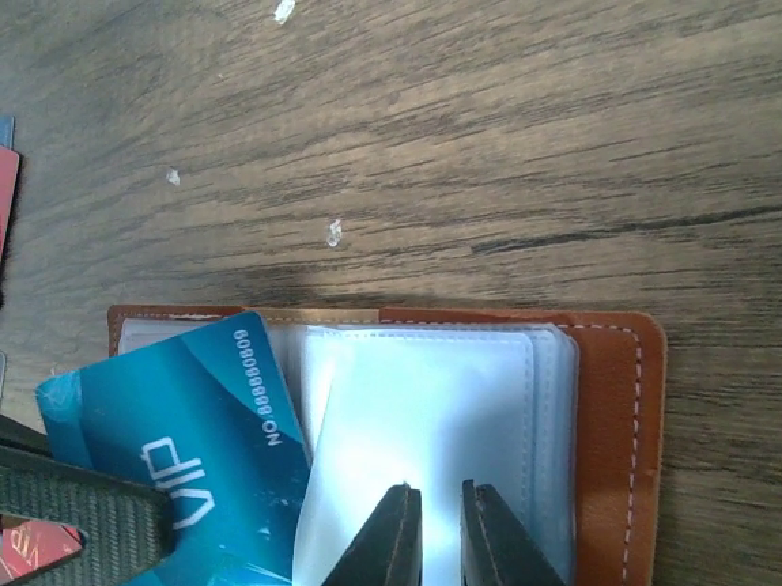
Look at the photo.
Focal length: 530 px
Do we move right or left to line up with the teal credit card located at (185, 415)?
left

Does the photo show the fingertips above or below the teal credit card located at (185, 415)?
In the photo, the fingertips are below the teal credit card located at (185, 415).

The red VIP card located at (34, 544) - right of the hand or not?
No.

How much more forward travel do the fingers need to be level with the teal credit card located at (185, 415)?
Close to 2.6 centimeters.

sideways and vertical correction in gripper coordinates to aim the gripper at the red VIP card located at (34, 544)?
The sideways and vertical offset from the gripper's axis to the red VIP card located at (34, 544) is 16.3 centimeters to the left and 9.8 centimeters down.

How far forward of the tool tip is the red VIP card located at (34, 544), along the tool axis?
The red VIP card located at (34, 544) is 8.1 centimeters ahead.

